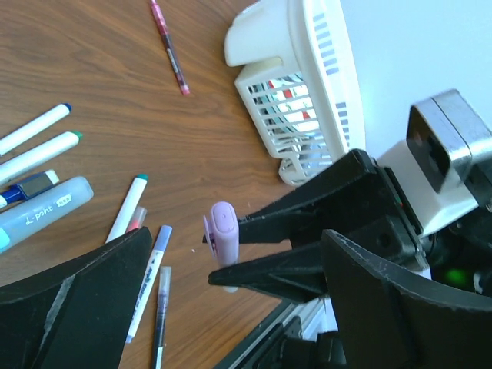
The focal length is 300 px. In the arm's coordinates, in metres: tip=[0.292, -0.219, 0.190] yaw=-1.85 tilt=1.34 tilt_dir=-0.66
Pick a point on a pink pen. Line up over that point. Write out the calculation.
Pink pen: at (223, 227)
Going straight down, the gripper lands at: (45, 249)
Gap right in the image ≈ 0.009 m
Gap up in the image ≈ 0.008 m
Image right, in the arm's axes = (cos(yaw), sin(yaw)) = (cos(-1.85), sin(-1.85)) = (-0.276, -0.961)
Image up, in the arm's axes = (-sin(yaw), cos(yaw)) = (0.961, -0.276)
Move = gap right × image right + gap up × image up = 0.009 × (-0.276, -0.961) + 0.008 × (0.961, -0.276) = (0.005, -0.011) m
New position = tip + move = (0.292, -0.219) + (0.005, -0.011) = (0.297, -0.230) m
Distance to move = √(0.005² + (-0.011)²) = 0.012 m
Lined up to begin with (within 0.02 m)? 0.012 < 0.02, so yes
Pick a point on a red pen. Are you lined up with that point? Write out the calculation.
Red pen: at (171, 55)
Going straight down, the gripper lands at: (45, 249)
Gap right in the image ≈ 0.101 m
Gap up in the image ≈ 0.254 m
Image right, in the arm's axes = (cos(yaw), sin(yaw)) = (cos(-1.85), sin(-1.85)) = (-0.276, -0.961)
Image up, in the arm's axes = (-sin(yaw), cos(yaw)) = (0.961, -0.276)
Move = gap right × image right + gap up × image up = 0.101 × (-0.276, -0.961) + 0.254 × (0.961, -0.276) = (0.216, -0.167) m
New position = tip + move = (0.292, -0.219) + (0.216, -0.167) = (0.508, -0.386) m
Distance to move = √(0.216² + (-0.167)²) = 0.273 m
Lined up (within 0.02 m)? 0.273 ≥ 0.02, so no
